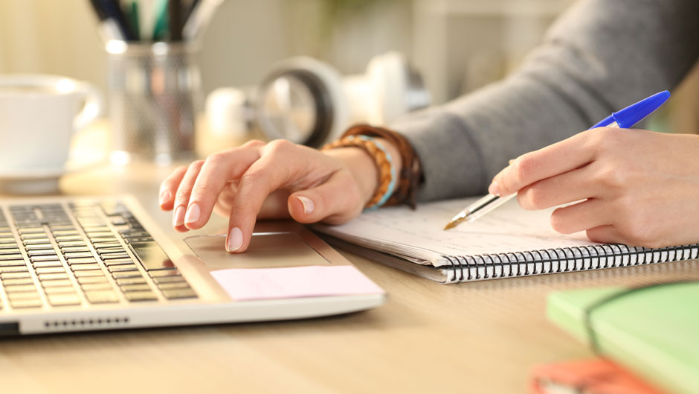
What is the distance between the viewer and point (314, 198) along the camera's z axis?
569 millimetres

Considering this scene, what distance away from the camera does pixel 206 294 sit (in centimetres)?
40

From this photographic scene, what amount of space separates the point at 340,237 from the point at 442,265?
0.13m

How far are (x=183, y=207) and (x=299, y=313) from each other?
0.18 metres

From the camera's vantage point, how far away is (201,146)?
1238mm

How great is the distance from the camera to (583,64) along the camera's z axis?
918 millimetres

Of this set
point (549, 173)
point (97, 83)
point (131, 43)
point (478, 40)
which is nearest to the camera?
point (549, 173)

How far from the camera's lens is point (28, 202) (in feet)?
2.29

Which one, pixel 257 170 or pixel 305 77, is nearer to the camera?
pixel 257 170

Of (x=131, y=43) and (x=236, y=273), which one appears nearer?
(x=236, y=273)

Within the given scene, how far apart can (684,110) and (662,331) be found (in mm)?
2712

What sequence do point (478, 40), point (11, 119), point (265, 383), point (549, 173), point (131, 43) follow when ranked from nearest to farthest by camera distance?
1. point (265, 383)
2. point (549, 173)
3. point (11, 119)
4. point (131, 43)
5. point (478, 40)

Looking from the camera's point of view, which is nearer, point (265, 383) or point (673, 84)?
point (265, 383)

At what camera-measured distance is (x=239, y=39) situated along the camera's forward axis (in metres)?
3.33

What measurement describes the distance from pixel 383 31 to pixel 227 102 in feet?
7.69

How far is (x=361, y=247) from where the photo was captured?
22.3 inches

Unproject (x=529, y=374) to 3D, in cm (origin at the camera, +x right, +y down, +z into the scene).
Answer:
(8, 8, 34)

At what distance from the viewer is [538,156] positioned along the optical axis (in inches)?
20.6

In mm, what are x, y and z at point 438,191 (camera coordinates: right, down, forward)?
(91, -5, 740)

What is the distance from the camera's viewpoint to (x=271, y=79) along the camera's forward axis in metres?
1.15

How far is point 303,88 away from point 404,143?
0.42 meters

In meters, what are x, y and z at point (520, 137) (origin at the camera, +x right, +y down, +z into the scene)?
(0.19, -0.07, 0.81)

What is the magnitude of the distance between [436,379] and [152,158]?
828mm
